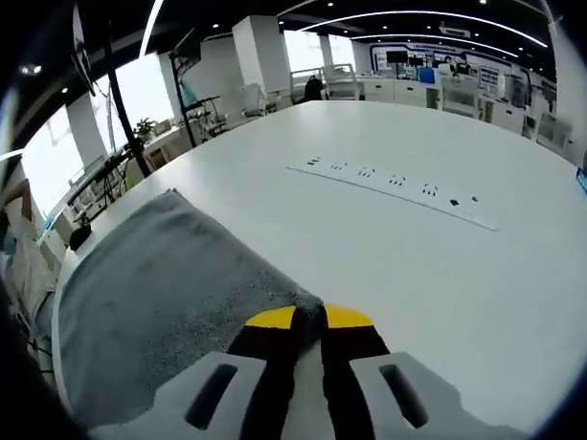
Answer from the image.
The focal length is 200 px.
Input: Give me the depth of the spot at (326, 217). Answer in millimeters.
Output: 192
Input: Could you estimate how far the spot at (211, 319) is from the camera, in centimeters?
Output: 12.1
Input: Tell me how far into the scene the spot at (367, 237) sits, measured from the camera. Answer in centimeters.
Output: 16.1
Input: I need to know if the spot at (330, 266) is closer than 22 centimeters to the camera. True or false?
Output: true
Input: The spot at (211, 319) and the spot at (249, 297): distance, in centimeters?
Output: 3.3
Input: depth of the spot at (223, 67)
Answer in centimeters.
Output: 349.2
